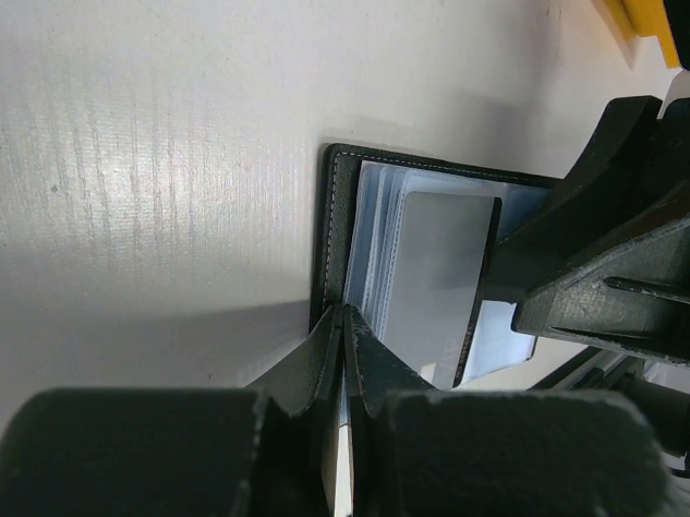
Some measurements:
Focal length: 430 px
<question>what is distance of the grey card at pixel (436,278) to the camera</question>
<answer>The depth is 161mm.</answer>
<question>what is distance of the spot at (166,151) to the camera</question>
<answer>The depth is 100mm.</answer>
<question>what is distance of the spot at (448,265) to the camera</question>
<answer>The depth is 163mm.</answer>
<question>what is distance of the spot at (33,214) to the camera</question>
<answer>The depth is 84mm.</answer>
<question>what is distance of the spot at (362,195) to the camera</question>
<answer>The depth is 137mm.</answer>
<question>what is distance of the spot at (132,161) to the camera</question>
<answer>The depth is 95mm.</answer>
